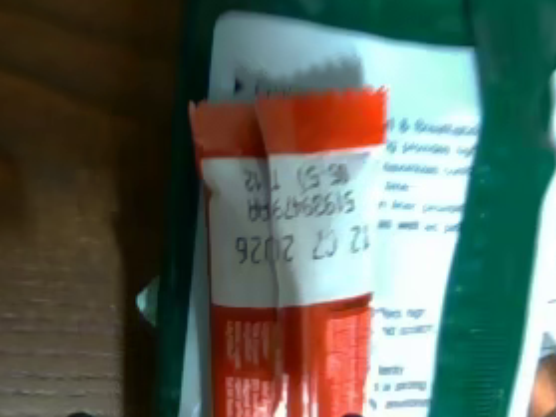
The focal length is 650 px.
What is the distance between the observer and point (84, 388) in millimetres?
132

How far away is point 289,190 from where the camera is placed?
0.336 feet

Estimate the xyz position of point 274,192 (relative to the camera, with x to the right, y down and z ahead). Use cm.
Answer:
(-0.1, -0.2, 10.2)

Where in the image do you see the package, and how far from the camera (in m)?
(523, 220), 0.124 m

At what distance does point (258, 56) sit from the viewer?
0.326 feet

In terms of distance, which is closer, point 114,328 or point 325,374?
point 325,374

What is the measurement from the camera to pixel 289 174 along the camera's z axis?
102 millimetres

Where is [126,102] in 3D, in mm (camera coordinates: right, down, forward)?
(-31, -22, 131)

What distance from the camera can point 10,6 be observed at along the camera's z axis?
4.70 inches

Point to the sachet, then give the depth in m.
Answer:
(287,260), 0.104 m

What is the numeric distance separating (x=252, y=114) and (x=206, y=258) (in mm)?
24

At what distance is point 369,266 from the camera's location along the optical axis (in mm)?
109

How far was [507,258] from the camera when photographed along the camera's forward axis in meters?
0.124

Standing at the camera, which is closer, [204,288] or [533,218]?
[204,288]

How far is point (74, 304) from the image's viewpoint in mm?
130

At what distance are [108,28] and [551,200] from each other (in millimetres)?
91

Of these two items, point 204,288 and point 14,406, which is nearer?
point 204,288

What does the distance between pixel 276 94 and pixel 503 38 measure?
4.2cm

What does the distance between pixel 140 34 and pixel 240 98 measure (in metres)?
0.043
